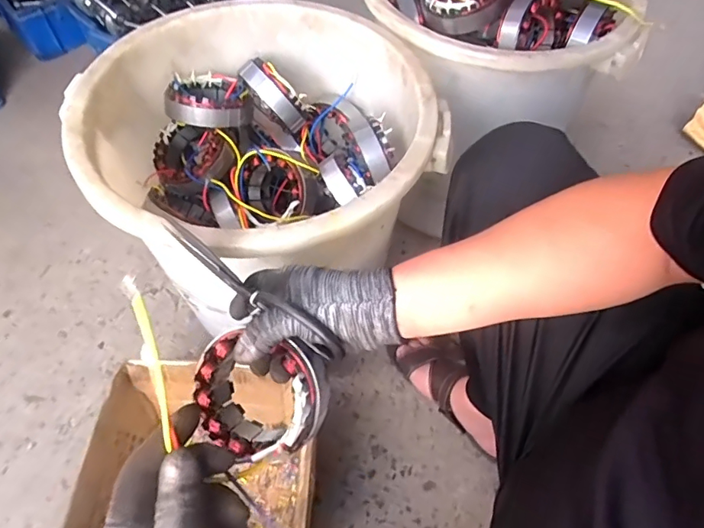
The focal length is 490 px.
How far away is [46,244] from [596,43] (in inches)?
41.98

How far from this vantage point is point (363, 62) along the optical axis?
673 mm

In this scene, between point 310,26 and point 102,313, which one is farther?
point 102,313

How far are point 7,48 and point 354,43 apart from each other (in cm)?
139.2

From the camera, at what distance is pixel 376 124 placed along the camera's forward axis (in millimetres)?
626

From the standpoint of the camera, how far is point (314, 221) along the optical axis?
468mm

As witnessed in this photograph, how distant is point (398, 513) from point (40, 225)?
2.937 feet

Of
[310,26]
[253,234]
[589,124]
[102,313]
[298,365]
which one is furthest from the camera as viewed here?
[589,124]

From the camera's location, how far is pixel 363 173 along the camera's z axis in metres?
0.625

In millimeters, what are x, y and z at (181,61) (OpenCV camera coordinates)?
(-239, -283, 681)

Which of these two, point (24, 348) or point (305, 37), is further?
point (24, 348)

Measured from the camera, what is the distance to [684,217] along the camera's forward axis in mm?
342

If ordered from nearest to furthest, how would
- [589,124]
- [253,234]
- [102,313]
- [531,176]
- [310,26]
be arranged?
[253,234]
[531,176]
[310,26]
[102,313]
[589,124]

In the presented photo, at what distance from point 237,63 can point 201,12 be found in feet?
0.273

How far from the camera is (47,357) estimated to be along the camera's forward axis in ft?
2.967

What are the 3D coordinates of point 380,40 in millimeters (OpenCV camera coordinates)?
(37, -291, 628)

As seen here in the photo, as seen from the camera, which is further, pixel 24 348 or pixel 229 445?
pixel 24 348

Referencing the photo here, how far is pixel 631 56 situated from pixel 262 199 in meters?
0.548

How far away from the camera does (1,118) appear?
1.198 meters

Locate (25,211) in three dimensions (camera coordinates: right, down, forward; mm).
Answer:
(-677, -110, 1029)

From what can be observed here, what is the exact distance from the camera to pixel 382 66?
0.651m

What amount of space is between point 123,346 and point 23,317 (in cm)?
22.0

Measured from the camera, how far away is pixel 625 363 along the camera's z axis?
44.1 cm
